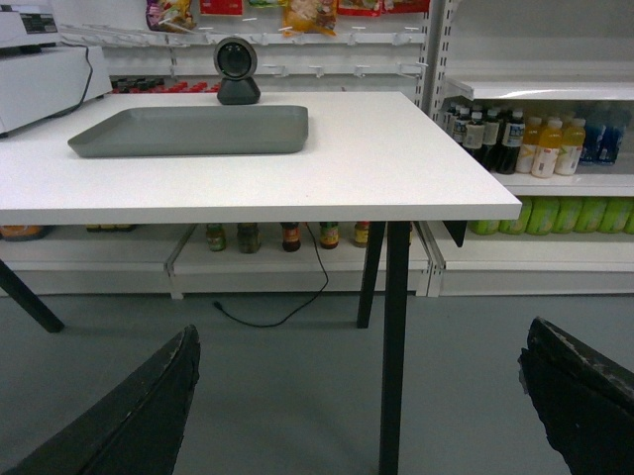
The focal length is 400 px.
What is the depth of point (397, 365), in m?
0.786
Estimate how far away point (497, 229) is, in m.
1.571
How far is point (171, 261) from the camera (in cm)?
144.3
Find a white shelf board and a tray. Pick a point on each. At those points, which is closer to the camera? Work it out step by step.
White shelf board: at (597, 180), depth ≈ 134.5 cm
Tray: at (275, 124), depth ≈ 74.7 cm
Comparison: 74.7 < 134.5
Closer to the camera: tray
